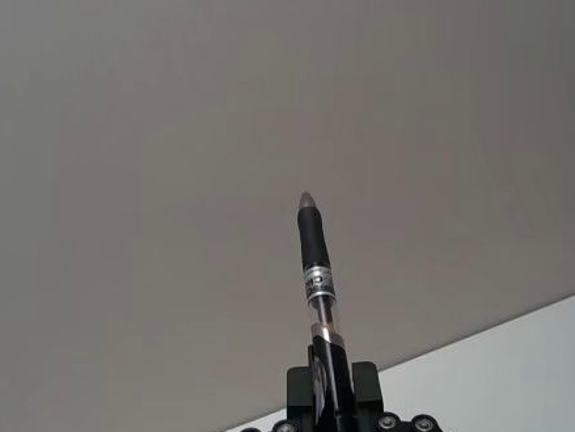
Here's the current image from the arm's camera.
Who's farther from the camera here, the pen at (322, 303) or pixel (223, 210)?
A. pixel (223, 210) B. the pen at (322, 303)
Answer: A
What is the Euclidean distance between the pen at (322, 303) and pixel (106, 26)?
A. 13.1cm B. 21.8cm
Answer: B
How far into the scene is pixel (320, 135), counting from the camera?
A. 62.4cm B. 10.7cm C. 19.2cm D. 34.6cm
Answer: D
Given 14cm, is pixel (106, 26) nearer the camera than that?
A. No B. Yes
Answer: A
